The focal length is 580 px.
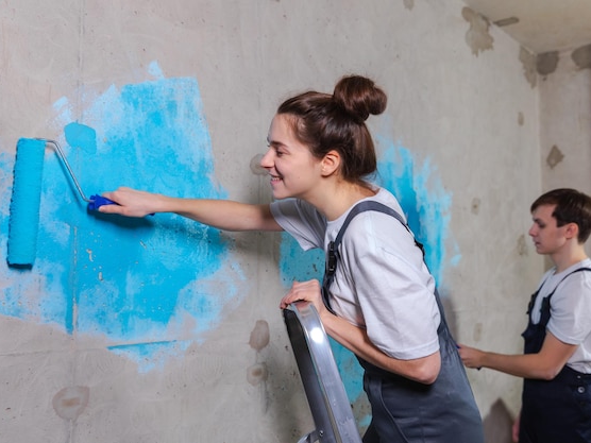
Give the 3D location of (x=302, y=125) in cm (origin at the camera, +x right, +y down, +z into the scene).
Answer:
(2, -22, 130)

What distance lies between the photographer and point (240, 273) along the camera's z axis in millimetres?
1687

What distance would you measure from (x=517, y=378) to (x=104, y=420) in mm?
2566

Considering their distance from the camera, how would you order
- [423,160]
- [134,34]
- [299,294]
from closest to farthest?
[299,294]
[134,34]
[423,160]

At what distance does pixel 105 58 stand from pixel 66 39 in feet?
0.33

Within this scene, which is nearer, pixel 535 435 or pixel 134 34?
pixel 134 34

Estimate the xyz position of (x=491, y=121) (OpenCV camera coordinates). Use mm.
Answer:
(1055, -537, 3086)

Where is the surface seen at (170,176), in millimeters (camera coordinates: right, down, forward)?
(-329, -117, 1518)

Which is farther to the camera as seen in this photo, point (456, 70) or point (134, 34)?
point (456, 70)

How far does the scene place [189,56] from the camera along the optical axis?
5.14ft

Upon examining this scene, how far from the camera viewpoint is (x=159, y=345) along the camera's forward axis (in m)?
1.46

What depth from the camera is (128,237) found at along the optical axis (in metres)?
1.42

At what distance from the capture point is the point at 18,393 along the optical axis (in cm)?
119

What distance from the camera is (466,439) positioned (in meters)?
1.30

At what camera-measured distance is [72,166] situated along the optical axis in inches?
51.4

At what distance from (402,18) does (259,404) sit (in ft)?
5.48

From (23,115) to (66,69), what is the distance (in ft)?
0.50

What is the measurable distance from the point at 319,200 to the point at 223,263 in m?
0.42

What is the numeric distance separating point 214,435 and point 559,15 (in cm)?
278

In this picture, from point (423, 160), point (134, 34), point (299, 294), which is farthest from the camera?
point (423, 160)

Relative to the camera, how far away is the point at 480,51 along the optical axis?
9.88 ft

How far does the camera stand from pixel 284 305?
1180 millimetres

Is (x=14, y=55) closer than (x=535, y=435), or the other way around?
(x=14, y=55)
